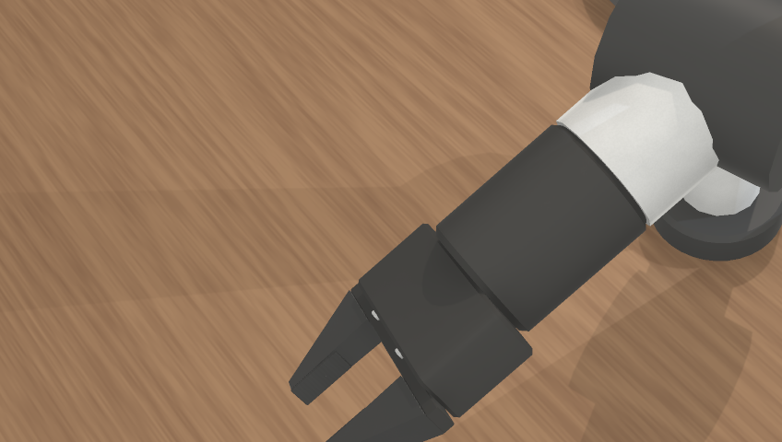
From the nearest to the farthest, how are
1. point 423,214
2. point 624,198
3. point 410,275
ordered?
point 624,198 → point 410,275 → point 423,214

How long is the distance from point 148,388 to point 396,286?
45.9cm

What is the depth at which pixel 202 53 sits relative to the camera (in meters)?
1.12

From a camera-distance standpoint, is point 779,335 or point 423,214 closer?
point 779,335

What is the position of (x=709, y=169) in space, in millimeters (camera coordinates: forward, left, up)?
(510, -136, 22)

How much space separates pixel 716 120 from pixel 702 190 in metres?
0.41

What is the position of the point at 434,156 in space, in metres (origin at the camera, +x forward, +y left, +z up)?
(1.017, -0.037, 0.055)

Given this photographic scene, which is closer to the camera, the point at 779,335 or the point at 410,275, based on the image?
the point at 410,275

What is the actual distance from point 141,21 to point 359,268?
1.201ft

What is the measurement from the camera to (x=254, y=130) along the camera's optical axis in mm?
1061

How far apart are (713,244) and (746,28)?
44.2 cm

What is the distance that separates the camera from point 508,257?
49.5cm

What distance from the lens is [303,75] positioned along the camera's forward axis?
3.565 feet

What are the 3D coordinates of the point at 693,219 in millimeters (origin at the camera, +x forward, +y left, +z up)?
(906, -230, 1)

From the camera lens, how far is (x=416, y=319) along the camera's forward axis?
1.676 ft

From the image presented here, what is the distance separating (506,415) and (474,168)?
225 mm

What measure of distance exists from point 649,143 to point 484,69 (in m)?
0.58

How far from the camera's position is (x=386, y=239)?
979 mm

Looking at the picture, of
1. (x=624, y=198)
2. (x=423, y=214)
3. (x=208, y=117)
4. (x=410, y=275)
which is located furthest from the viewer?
(x=208, y=117)

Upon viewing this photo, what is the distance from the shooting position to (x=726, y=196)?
0.88 m

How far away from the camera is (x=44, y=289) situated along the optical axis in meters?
1.00

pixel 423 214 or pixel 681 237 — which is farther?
pixel 423 214

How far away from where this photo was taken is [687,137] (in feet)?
1.62
